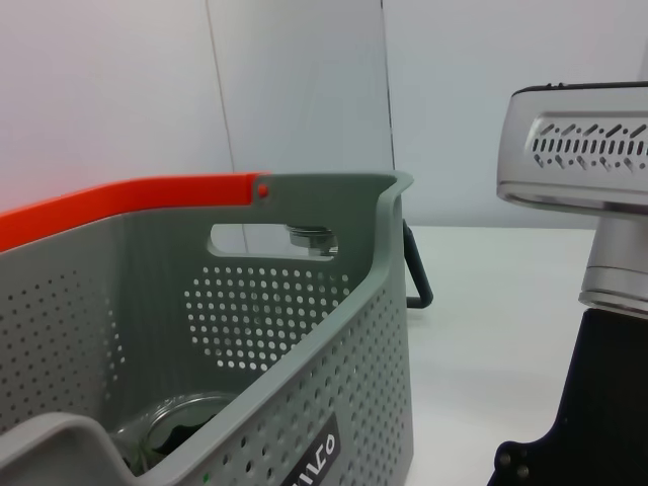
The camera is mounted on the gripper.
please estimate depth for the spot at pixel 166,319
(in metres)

0.501 metres

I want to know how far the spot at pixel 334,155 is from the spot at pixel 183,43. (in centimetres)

29.9 centimetres

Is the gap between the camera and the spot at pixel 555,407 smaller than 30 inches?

yes

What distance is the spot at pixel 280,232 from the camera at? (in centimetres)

72.3 centimetres

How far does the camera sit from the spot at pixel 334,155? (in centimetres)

81.5 centimetres

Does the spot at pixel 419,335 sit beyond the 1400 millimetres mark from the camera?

no

